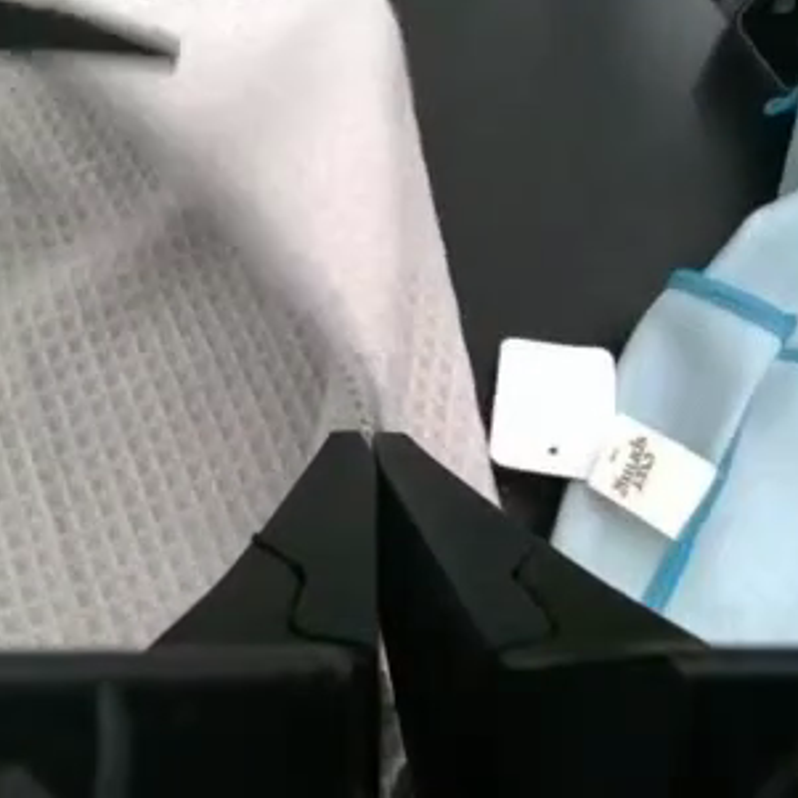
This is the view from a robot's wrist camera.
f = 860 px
> Does the white tag @ 653,478 fit in 68mm of space side to side? Format: JSON
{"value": true}
> what is distance of the white tag @ 653,478 to the camera
Use mm. Format: JSON
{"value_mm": 246}
